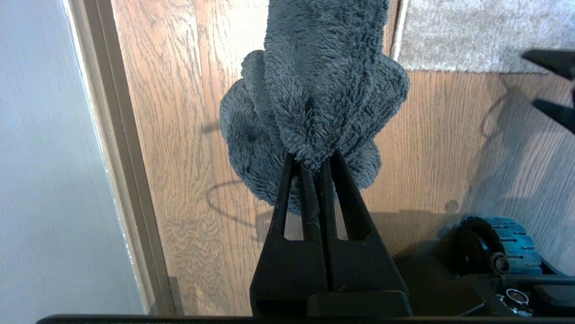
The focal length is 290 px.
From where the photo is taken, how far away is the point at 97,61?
405 mm

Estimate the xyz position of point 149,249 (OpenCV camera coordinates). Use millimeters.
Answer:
(-273, 164, 572)

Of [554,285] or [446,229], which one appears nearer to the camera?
[554,285]

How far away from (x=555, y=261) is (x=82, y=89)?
923 millimetres

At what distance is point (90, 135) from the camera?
0.419 meters

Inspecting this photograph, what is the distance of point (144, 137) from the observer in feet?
1.696

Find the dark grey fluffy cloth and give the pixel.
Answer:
[315, 89]

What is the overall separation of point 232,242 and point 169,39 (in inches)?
15.47

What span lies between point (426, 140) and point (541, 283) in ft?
0.842

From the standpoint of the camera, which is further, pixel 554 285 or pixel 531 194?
pixel 531 194

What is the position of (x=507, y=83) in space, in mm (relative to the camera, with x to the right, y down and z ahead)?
(353, -132, 473)

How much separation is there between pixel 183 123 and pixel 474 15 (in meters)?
0.486

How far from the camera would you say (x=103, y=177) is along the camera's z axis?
450 mm

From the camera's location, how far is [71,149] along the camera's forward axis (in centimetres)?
38.9

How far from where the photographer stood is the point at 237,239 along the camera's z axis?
0.606 metres

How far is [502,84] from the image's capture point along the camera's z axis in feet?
1.553

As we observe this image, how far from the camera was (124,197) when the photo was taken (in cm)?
49.0
